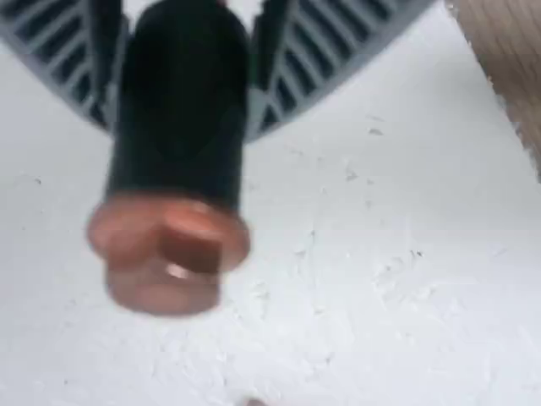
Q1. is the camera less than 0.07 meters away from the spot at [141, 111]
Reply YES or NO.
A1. NO.

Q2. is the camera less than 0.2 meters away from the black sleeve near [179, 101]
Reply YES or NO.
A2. YES.

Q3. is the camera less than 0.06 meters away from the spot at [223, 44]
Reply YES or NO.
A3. NO.

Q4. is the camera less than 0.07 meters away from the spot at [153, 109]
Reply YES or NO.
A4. NO.

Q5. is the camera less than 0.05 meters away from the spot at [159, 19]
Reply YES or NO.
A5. NO.

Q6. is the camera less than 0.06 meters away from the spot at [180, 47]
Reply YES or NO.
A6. NO.

